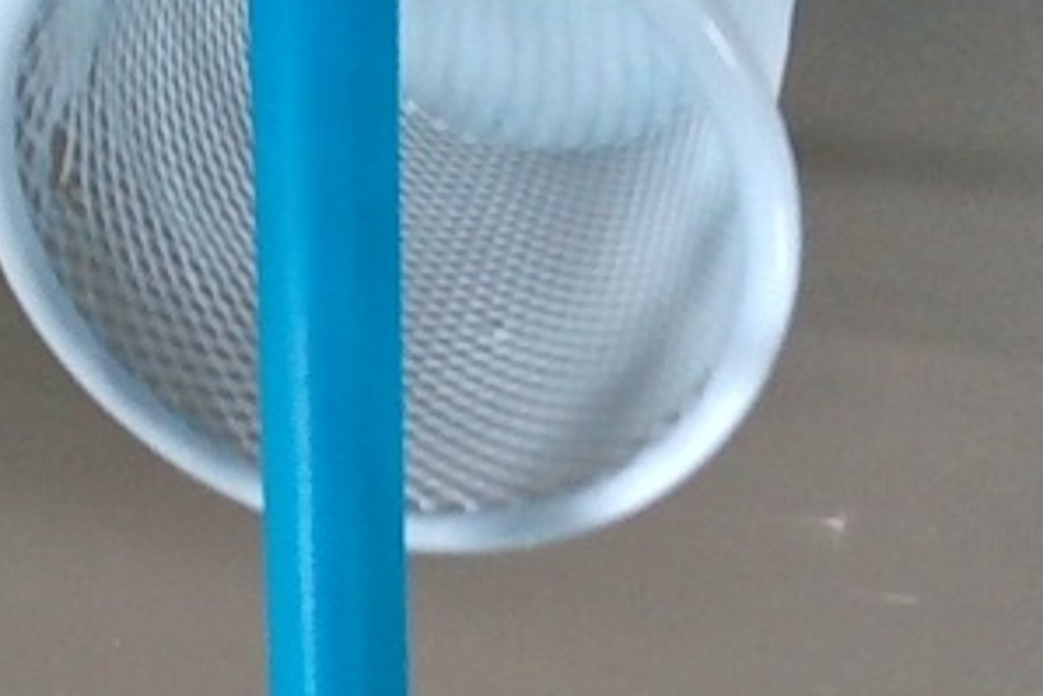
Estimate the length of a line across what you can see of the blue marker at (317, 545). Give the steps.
Actual span ≈ 1.3 cm
Edge pixels: (268, 546), (405, 544)
Span in pixels = √((405 − 268)² + (546 − 544)²) = 137 px
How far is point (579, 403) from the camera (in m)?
0.179
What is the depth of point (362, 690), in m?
0.134
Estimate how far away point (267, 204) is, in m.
0.123
